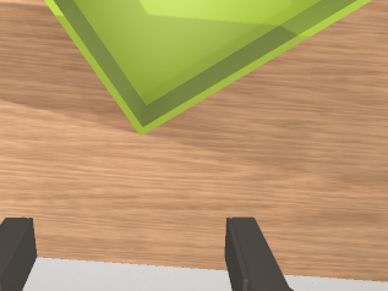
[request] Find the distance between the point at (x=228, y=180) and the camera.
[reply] Its depth is about 17 inches.
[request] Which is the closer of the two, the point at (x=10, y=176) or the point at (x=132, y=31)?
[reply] The point at (x=132, y=31) is closer to the camera.
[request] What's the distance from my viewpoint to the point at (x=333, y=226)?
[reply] 18 inches from the camera.
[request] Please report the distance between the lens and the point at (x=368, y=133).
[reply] I'd say 16 inches.
